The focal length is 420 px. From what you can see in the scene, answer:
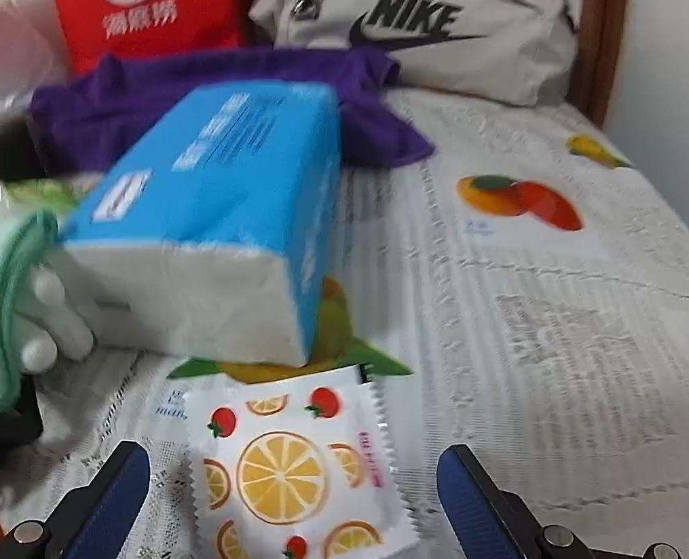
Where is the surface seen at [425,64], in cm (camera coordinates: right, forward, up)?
(8.8, 38.7, 22.4)

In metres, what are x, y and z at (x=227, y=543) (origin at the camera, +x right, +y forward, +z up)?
(-0.033, 0.100, -0.076)

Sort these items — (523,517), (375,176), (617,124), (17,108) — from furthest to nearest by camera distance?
1. (617,124)
2. (17,108)
3. (375,176)
4. (523,517)

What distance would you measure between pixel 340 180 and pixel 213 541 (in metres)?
0.202

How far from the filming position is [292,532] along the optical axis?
0.104 metres

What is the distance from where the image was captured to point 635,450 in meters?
0.123

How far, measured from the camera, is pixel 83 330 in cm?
13.7

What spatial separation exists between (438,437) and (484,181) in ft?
0.598

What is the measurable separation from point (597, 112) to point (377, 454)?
0.657 m

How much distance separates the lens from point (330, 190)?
20.4cm

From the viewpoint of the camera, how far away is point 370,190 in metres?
0.241

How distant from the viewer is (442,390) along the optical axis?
5.66 inches

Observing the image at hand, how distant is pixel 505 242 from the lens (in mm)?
211

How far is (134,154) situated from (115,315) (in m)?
0.071

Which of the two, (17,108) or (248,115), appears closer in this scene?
(248,115)

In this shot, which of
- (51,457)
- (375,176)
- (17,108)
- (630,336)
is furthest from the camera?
(17,108)

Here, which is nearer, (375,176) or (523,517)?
(523,517)

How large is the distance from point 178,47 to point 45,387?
0.436 m

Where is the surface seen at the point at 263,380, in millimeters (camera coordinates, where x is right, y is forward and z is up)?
(-29, 144, -36)

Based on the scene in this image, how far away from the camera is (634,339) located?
166 mm

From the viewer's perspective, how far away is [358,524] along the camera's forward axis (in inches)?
4.23

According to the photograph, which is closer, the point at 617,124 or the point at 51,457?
the point at 51,457

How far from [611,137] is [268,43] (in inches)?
20.05
